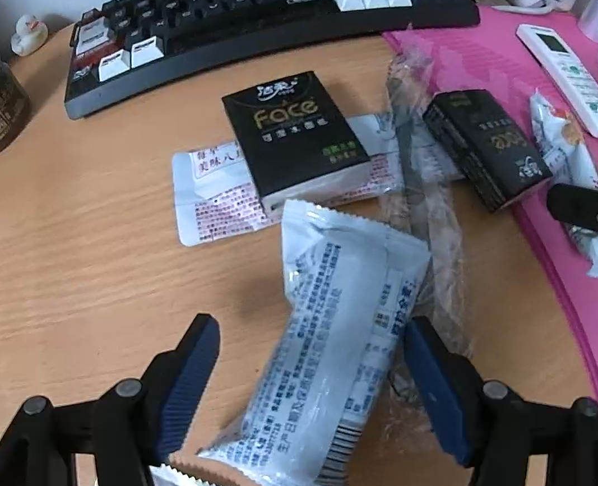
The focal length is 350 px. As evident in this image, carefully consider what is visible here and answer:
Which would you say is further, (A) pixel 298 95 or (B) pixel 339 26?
(B) pixel 339 26

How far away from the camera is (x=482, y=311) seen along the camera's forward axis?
5.53 inches

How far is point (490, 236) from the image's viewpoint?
154 mm

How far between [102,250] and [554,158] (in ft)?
0.818

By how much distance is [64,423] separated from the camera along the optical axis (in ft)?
0.212

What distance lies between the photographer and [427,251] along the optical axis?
0.418ft

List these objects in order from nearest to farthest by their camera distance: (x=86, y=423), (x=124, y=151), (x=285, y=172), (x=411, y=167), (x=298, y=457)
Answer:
(x=86, y=423)
(x=298, y=457)
(x=285, y=172)
(x=411, y=167)
(x=124, y=151)

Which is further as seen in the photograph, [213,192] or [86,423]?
[213,192]

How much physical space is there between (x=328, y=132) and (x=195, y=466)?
15.3cm

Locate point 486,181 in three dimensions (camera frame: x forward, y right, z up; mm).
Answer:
(139, 85, 27)

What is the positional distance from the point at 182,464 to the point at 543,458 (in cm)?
16.8

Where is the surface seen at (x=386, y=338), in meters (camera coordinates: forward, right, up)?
(0.108, 0.029, -0.032)

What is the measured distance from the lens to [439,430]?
0.253 ft

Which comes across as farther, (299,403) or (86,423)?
(299,403)

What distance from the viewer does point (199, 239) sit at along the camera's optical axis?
0.152 m

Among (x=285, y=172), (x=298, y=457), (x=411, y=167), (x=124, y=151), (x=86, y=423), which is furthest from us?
(x=124, y=151)

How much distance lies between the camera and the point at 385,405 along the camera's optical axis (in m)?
0.128

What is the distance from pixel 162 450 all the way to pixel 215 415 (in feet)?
0.223

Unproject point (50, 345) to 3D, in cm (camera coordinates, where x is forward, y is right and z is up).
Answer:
(13.7, -12.7, -5.3)

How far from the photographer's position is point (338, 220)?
12.5 cm

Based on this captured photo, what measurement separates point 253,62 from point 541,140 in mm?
188

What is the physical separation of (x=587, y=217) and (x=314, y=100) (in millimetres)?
140

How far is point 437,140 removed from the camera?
0.159 meters
